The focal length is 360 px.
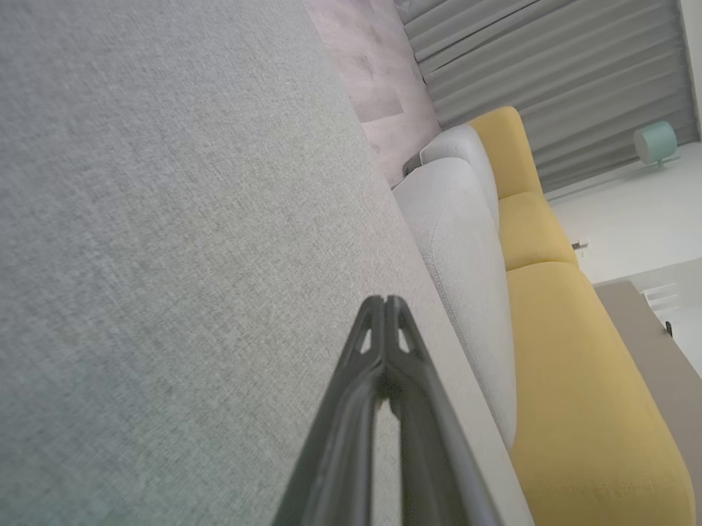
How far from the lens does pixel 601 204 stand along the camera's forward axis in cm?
255.6

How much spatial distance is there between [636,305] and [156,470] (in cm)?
191.6

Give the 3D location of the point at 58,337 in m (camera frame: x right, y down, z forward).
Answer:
(-0.081, 0.021, 0.103)

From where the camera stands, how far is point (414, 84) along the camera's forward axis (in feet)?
9.274

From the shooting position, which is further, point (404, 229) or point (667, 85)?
point (667, 85)

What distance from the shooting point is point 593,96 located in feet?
9.560

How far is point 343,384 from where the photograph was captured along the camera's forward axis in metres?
0.072

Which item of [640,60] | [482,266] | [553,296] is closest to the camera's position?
[482,266]

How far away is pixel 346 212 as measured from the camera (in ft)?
0.861

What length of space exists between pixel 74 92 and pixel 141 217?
0.152 feet

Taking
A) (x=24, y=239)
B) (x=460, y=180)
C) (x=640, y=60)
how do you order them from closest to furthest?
(x=24, y=239) < (x=460, y=180) < (x=640, y=60)

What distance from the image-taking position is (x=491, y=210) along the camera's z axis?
1.781 m

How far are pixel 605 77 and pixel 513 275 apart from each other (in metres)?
2.486

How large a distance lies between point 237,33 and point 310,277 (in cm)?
15.5

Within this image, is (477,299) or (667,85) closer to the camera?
(477,299)

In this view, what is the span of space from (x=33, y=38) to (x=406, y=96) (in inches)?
100.44

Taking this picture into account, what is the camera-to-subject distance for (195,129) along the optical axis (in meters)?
0.166

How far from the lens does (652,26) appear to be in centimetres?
260.0

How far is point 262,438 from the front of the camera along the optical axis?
14.5 cm

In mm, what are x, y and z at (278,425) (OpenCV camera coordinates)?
(-31, 70, 153)

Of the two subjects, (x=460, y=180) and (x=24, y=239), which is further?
(x=460, y=180)

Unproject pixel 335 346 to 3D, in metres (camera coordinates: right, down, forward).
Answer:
(-0.009, 0.047, 0.199)

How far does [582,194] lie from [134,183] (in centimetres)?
348.1
